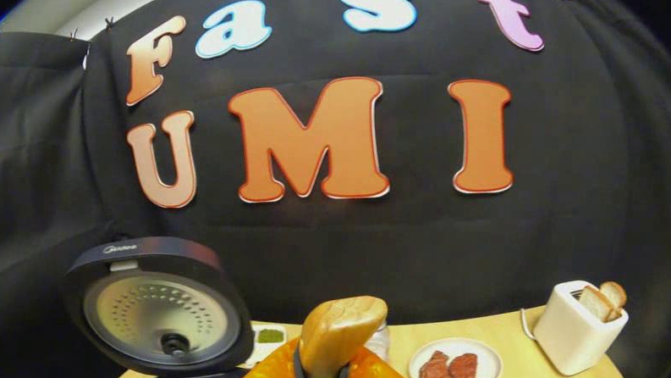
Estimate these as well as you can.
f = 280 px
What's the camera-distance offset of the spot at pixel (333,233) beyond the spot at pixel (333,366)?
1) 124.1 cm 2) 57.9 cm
2
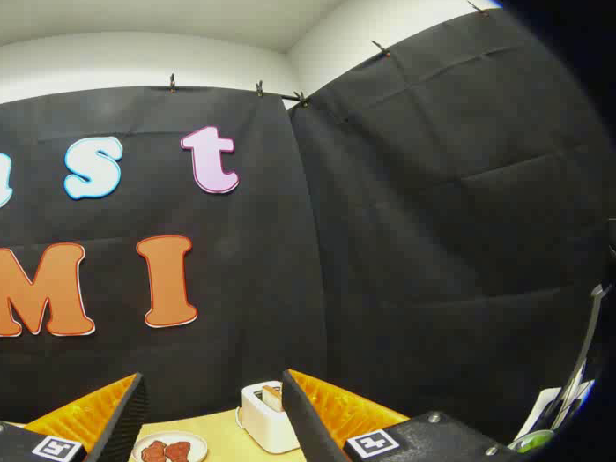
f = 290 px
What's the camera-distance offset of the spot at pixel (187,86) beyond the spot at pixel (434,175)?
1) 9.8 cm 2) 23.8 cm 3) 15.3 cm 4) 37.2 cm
3
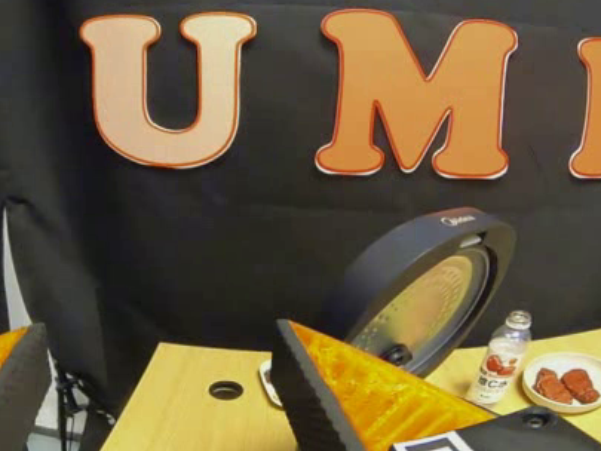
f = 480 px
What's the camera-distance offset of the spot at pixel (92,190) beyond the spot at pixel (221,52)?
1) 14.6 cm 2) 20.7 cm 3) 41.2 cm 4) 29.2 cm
1
